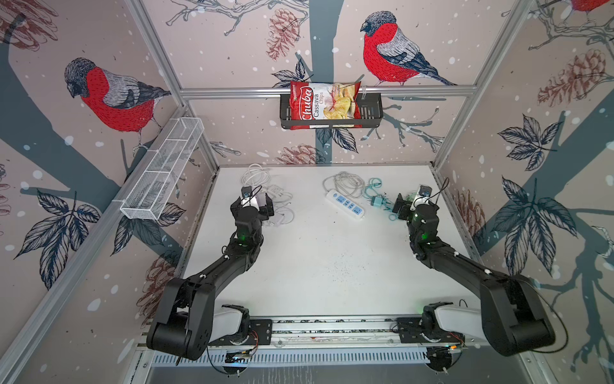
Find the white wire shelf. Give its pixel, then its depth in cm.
(149, 194), 72.3 cm
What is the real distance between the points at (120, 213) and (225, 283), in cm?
37.0
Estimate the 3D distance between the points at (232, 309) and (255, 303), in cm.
19.7
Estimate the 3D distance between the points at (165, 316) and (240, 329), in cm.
27.8
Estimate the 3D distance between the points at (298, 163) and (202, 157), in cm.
49.6
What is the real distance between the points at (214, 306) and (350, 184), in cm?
81.2
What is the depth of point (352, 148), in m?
1.236
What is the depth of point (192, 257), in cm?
91.8
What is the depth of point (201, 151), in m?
1.174
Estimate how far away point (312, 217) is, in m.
1.039
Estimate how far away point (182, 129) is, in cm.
94.8
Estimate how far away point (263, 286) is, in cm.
87.4
